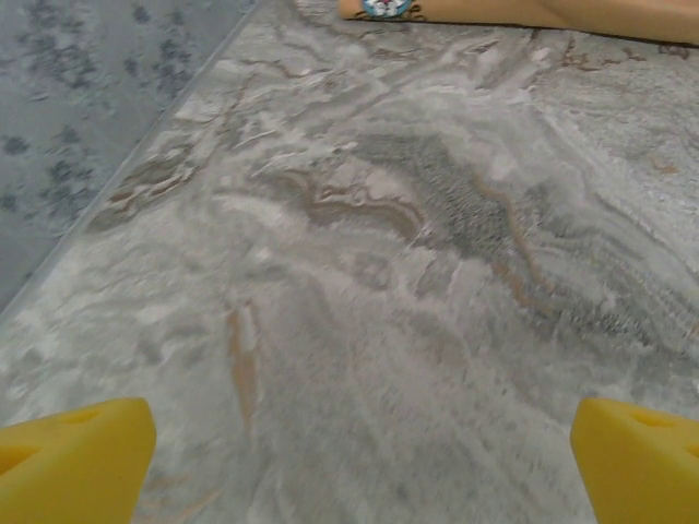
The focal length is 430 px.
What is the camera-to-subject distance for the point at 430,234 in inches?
7.16

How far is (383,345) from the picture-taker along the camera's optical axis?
0.164 m

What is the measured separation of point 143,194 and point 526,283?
187 millimetres

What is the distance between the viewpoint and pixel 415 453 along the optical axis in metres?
0.145

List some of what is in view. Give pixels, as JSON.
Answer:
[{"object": "orange-tan t-shirt", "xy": [490, 11]}]

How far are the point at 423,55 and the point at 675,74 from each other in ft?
0.394

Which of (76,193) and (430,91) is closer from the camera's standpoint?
(430,91)

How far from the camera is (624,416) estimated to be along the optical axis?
78mm

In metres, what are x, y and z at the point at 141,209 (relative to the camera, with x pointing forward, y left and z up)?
(0.214, 0.107, 0.027)

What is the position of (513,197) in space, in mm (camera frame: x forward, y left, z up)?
(183, -68, 28)

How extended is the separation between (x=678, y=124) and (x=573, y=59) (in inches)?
2.32

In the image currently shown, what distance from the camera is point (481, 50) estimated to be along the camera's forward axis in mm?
225

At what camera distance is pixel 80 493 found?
72 millimetres

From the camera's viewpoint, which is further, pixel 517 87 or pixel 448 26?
pixel 448 26

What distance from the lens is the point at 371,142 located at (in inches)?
8.23

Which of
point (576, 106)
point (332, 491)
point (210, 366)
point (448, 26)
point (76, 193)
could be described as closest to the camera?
point (332, 491)

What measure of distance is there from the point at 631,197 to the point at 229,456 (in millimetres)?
188

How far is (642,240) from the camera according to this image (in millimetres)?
166
